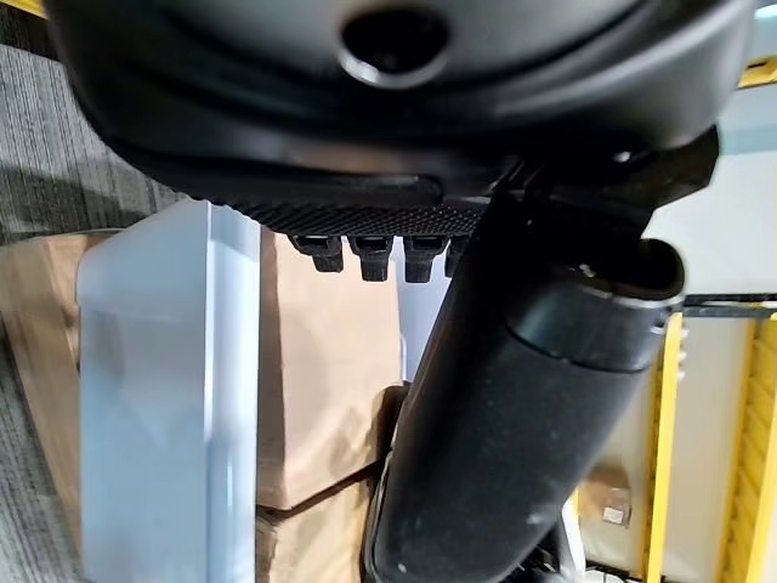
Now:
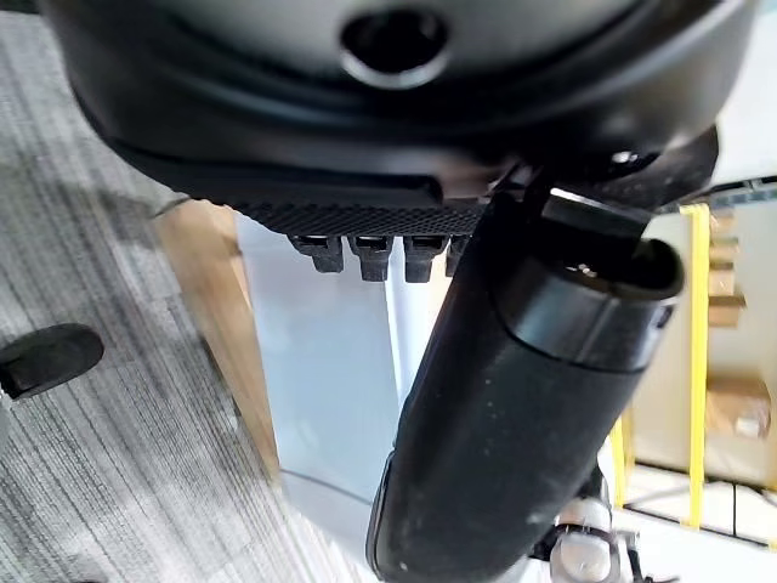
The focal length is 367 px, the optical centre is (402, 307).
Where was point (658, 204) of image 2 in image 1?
on the gripper
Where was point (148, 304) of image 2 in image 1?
out of view
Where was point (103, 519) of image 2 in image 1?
out of view
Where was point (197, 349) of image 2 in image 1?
[11, 409]
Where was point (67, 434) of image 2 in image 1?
out of view
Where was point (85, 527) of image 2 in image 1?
out of view
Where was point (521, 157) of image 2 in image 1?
on the gripper
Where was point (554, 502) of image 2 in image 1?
on the gripper
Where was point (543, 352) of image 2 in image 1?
on the gripper
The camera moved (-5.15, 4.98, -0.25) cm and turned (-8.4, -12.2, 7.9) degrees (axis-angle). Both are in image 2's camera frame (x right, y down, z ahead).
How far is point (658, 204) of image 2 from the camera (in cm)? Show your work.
In image 1: it moves with the camera, so can't triangulate
Depth ≈ 6.5 cm
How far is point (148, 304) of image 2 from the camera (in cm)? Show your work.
In image 1: out of view, so can't triangulate
Depth ≈ 55.4 cm
